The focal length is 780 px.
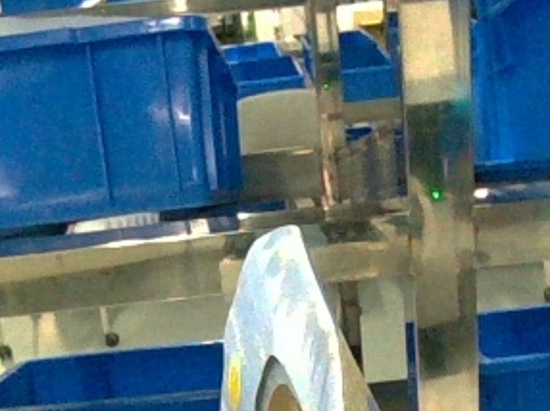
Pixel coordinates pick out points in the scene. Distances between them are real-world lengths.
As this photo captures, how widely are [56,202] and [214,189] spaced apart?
0.151 meters

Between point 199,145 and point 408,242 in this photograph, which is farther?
point 199,145

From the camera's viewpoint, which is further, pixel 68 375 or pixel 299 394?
pixel 68 375

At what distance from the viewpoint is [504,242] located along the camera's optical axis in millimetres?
448

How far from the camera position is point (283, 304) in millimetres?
137

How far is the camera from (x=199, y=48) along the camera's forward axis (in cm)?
75.8

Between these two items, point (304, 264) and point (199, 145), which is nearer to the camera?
point (304, 264)

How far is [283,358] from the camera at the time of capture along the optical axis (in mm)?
135

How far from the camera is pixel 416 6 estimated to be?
16.53 inches

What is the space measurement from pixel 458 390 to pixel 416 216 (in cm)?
11.7

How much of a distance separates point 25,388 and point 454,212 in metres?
0.944

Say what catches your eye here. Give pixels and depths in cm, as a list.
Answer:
- bag [256,402]: 14.9 cm

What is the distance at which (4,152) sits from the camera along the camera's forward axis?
0.744 meters

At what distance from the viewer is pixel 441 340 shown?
461mm

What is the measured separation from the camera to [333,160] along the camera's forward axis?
1104 millimetres

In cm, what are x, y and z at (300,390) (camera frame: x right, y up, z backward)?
(0.4, -3.0, -12.4)

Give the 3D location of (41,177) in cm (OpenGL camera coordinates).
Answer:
(-22.2, 2.6, -74.6)
